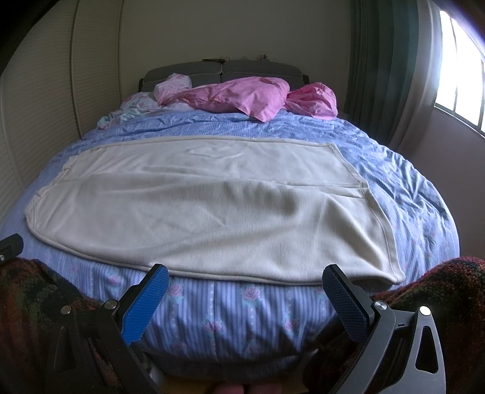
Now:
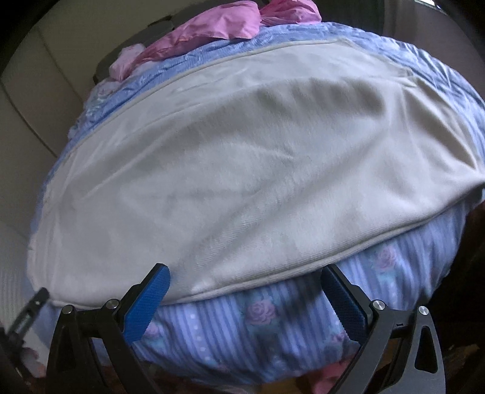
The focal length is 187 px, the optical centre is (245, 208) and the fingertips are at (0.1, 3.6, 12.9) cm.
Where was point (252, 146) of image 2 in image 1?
[208, 212]
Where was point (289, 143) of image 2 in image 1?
[227, 217]
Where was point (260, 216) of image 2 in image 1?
[191, 243]
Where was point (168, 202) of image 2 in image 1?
[156, 222]
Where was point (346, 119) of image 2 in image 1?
[266, 213]
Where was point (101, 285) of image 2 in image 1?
[97, 245]
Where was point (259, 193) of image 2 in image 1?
[196, 235]
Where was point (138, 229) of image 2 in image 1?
[135, 228]
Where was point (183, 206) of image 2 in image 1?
[162, 227]
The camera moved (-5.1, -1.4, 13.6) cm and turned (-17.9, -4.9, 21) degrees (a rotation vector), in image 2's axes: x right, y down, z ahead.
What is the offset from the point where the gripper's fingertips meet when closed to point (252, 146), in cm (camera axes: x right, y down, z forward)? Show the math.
In image 1: (208, 212)
Lens distortion: small
With the camera's turn undone = (208, 212) rotated by (17.9, 4.9, -21) degrees = (216, 164)
Shift in x = 216 - 252 = -36 px
Pixels from centre = 216 - 245 = -29 px
Depth = (focal length × move right - pixels from centre × move ahead) / shift = (187 × (-5.1) - (-29) × 13.6) / (-36) = (-953.7 - (-394.4)) / (-36) = -559.3 / (-36) = 15.5 cm
Right of the camera = (x - centre x) × depth / focal length = (252 - 245) × 15.5 / 187 = 0.6 cm
Down from the camera = (y - centre y) × depth / focal length = (146 - 208) × 15.5 / 187 = -5.1 cm
Offset = (right, down, depth) - fingertips = (0.6, -5.1, 15.5) - (0.1, 3.6, 12.9) = (0.5, -8.7, 2.6) cm
Between the fingers? no
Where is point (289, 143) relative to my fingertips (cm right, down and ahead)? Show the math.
In image 1: (227, 217)
Lens distortion: small
With the camera's turn undone = (227, 217) rotated by (17.9, 4.9, -21) degrees = (236, 162)
Shift in x = 236 - 289 = -53 px
Pixels from centre = 236 - 245 = -9 px
Depth = (focal length × move right - pixels from centre × move ahead) / shift = (187 × (-5.1) - (-9) × 13.6) / (-53) = (-953.7 - (-122.4)) / (-53) = -831.3 / (-53) = 15.7 cm
Right of the camera ≈ 3.9 cm
Down from the camera ≈ -5.8 cm
Offset = (right, down, depth) - fingertips = (3.9, -5.8, 15.7) - (0.1, 3.6, 12.9) = (3.8, -9.4, 2.8) cm
Between the fingers? no
